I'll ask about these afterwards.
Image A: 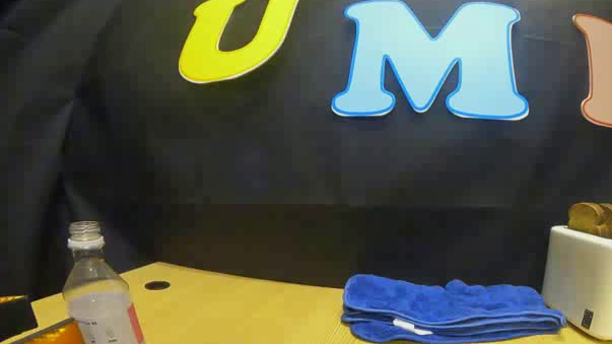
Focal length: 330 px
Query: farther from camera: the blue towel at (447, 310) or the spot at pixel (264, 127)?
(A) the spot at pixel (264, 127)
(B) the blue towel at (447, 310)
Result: (A)
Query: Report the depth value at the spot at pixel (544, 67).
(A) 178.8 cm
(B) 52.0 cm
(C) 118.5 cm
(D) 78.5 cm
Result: (B)
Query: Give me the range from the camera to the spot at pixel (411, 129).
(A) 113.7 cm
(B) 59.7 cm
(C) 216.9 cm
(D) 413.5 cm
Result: (B)
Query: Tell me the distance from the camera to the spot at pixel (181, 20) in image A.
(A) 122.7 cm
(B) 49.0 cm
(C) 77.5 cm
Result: (C)
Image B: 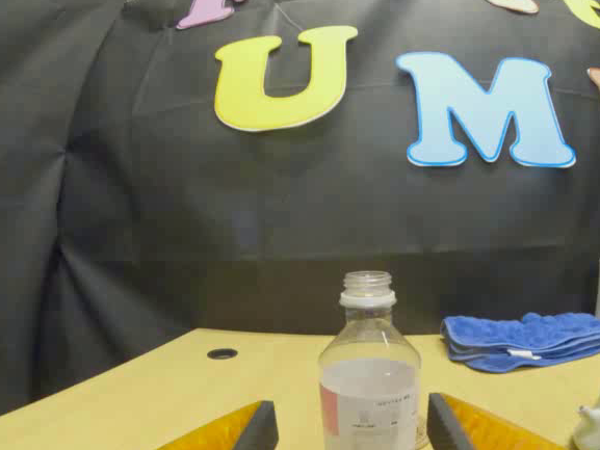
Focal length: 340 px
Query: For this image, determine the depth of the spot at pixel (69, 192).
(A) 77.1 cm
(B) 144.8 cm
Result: (A)
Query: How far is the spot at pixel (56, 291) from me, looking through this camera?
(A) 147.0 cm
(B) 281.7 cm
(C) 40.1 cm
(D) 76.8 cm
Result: (D)
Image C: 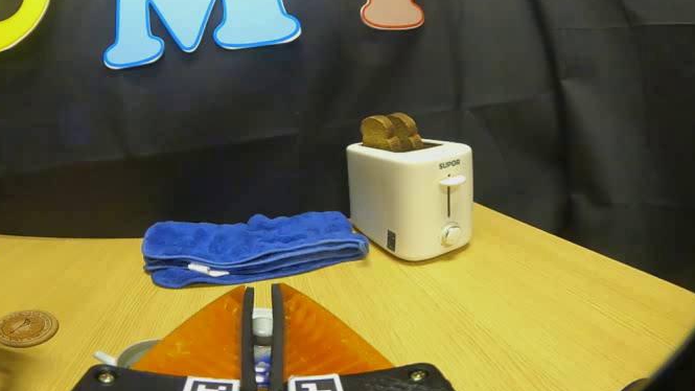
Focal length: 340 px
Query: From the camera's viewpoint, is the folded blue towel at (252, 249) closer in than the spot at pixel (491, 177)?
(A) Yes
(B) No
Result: (A)
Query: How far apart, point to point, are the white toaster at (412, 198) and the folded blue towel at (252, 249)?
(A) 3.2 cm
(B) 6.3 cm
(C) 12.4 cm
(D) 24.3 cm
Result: (D)
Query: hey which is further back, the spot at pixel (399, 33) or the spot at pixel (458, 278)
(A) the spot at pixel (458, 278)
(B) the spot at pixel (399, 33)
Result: (B)
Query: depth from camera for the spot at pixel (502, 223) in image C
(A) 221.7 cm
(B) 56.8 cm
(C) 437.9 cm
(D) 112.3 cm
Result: (B)
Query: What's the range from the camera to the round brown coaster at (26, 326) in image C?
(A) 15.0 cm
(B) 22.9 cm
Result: (B)
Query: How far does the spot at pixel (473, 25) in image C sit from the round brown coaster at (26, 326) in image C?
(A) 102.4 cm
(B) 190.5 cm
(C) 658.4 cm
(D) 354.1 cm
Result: (A)
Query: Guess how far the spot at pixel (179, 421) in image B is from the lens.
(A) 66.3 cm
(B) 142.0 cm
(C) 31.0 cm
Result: (C)
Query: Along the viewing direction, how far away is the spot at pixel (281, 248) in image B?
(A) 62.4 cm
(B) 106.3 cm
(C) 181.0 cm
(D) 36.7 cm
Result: (A)
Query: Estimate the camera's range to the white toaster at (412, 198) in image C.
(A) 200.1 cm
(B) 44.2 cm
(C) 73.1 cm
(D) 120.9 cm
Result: (B)
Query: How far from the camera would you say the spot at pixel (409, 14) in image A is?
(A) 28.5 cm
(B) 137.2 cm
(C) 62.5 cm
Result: (C)
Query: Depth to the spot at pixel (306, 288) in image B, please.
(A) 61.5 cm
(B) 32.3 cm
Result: (A)
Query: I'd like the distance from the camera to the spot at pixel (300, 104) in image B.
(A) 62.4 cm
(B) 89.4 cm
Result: (A)
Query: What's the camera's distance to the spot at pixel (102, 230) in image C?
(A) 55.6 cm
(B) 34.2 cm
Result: (A)
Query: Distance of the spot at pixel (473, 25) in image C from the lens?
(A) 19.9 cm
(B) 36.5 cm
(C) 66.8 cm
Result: (C)
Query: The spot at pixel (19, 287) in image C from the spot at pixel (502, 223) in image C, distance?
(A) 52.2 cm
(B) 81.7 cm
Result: (B)
